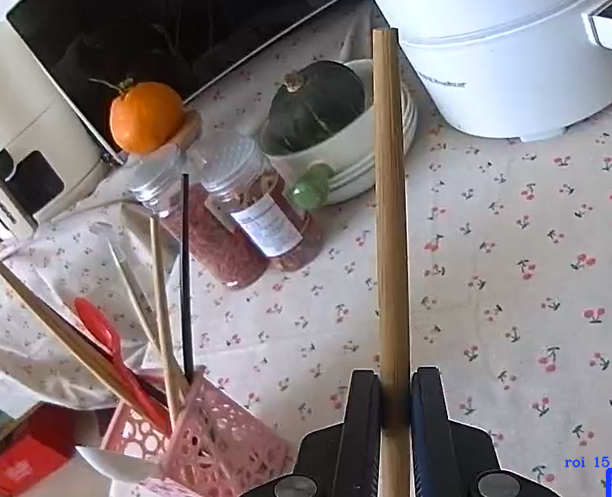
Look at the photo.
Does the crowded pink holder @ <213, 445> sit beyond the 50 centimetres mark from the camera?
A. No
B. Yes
A.
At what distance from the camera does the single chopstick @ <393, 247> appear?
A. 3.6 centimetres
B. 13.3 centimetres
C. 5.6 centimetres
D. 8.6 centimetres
B.
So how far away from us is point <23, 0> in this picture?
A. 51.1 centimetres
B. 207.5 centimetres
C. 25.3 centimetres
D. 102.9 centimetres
A.
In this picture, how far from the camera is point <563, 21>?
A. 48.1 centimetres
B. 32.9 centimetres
B.
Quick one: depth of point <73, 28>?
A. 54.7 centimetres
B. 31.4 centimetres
A.
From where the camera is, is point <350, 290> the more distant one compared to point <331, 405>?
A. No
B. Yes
B.
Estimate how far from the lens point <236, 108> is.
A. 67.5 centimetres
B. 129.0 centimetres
A.
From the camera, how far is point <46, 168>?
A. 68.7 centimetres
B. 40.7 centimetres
A.
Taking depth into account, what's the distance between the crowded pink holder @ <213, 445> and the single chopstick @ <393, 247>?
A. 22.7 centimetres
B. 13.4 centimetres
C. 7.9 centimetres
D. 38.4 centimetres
A.
